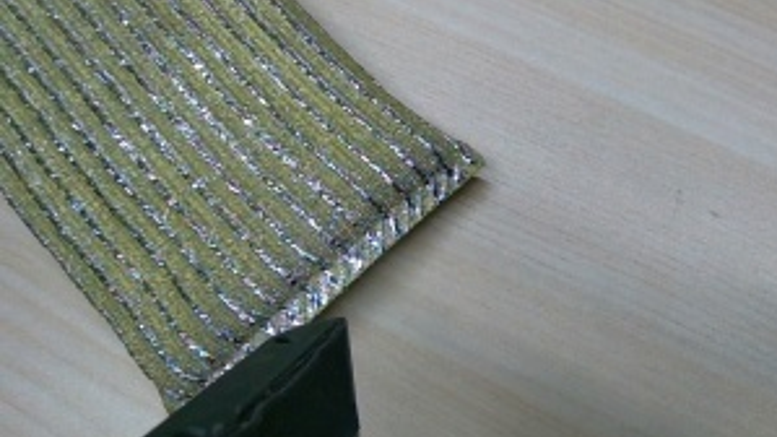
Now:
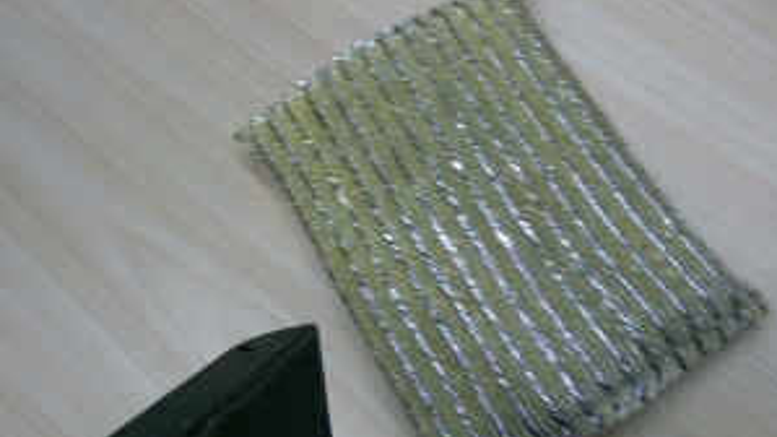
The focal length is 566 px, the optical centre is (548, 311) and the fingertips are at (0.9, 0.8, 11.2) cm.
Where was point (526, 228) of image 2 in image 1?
[206, 115]
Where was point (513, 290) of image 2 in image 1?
[198, 177]
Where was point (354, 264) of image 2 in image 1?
[33, 184]
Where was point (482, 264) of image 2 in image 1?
[162, 157]
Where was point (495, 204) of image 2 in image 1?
[171, 96]
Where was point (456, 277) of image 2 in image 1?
[137, 175]
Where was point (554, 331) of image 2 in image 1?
[247, 212]
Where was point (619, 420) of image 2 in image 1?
[339, 291]
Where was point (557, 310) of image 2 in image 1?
[247, 190]
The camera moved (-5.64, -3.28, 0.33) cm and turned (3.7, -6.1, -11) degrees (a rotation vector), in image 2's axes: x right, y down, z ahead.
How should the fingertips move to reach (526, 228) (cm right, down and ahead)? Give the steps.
In image 1: (206, 115)
Lens distortion: small
With the camera's turn undone = (206, 115) rotated by (-3.7, 6.1, 11) degrees = (326, 113)
Shift in x = 326 − 526 = -200 px
Pixels from centre = 326 − 548 = -222 px
Depth = (focal length × move right − pixels from centre × move ahead) ÷ shift = (566 × (-5.64) − (-222) × 0.33) ÷ (-200) = (-3192.24 − (-73.26)) ÷ (-200) = -3118.98 ÷ (-200) = 15.6 cm
Right of the camera = (x − centre x) × depth ÷ focal length = (526 − 548) × 15.6 ÷ 566 = -0.6 cm
Down from the camera = (y − centre y) × depth ÷ focal length = (228 − 311) × 15.6 ÷ 566 = -2.3 cm
Offset = (right, down, depth) − fingertips = (-0.6, -2.3, 15.6) − (0.9, 0.8, 11.2) = (-1.5, -3.1, 4.4) cm
Between the fingers? no
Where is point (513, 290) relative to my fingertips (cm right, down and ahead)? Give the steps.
In image 1: (198, 177)
Lens distortion: small
With the camera's turn undone = (198, 177) rotated by (-3.7, 6.1, 11) degrees = (306, 167)
Shift in x = 306 − 513 = -207 px
Pixels from centre = 306 − 548 = -242 px
Depth = (focal length × move right − pixels from centre × move ahead) ÷ shift = (566 × (-5.64) − (-242) × 0.33) ÷ (-207) = (-3192.24 − (-79.86)) ÷ (-207) = -3112.38 ÷ (-207) = 15.0 cm
Right of the camera = (x − centre x) × depth ÷ focal length = (513 − 548) × 15.0 ÷ 566 = -0.9 cm
Down from the camera = (y − centre y) × depth ÷ focal length = (290 − 311) × 15.0 ÷ 566 = -0.6 cm
Offset = (right, down, depth) − fingertips = (-0.9, -0.6, 15.0) − (0.9, 0.8, 11.2) = (-1.8, -1.4, 3.8) cm
Between the fingers? no
